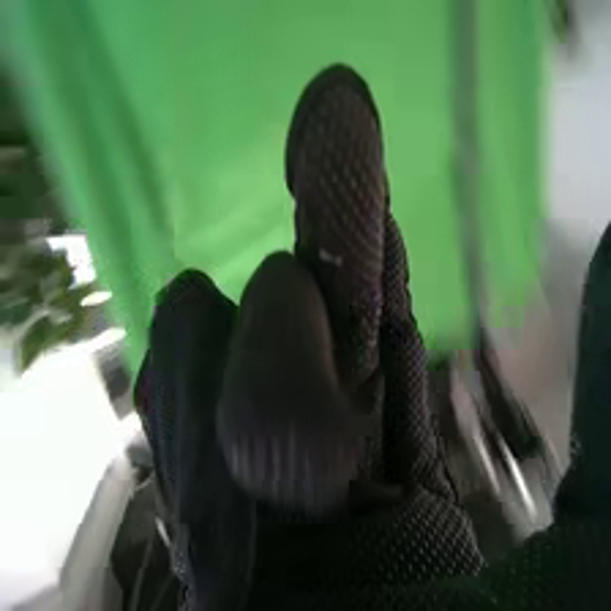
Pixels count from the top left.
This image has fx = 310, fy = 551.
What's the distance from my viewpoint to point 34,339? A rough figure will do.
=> 236 centimetres.
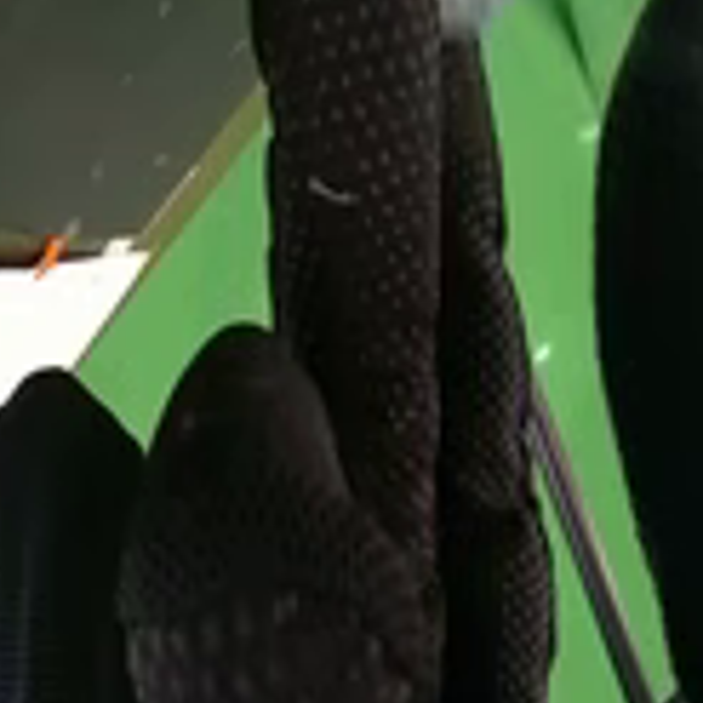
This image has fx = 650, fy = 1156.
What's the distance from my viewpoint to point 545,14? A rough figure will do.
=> 130 centimetres.
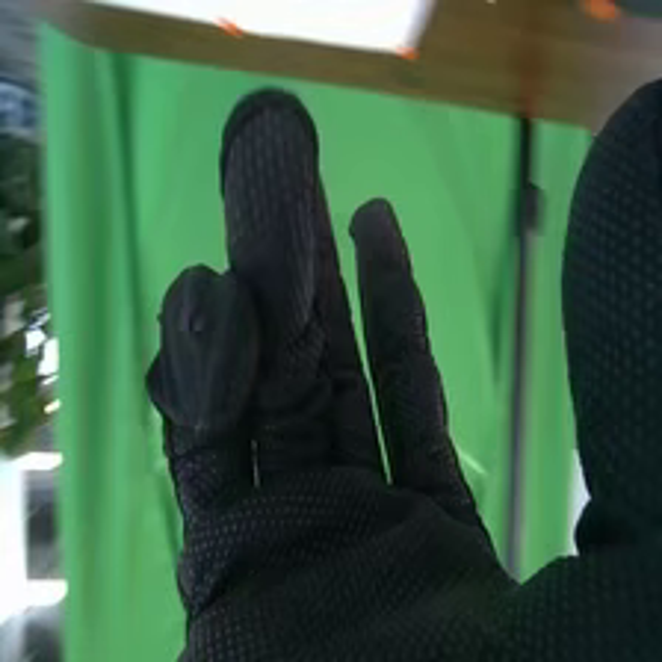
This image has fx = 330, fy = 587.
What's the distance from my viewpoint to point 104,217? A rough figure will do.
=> 115 centimetres.
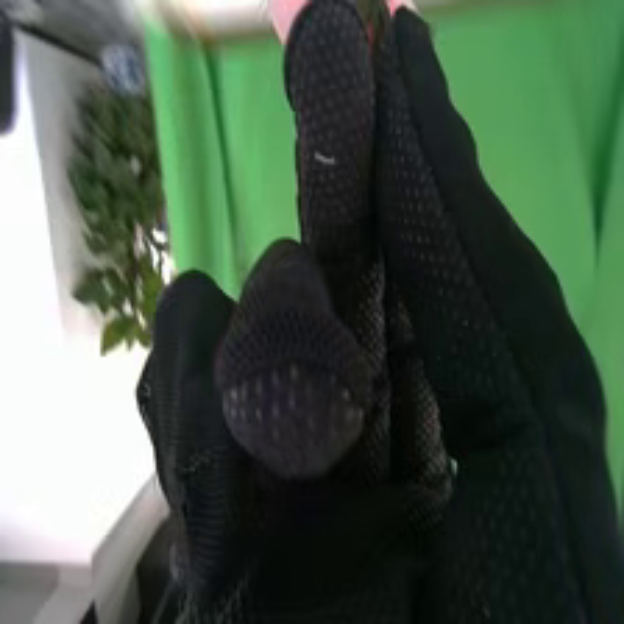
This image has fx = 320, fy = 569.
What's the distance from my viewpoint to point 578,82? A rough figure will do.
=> 100 centimetres.
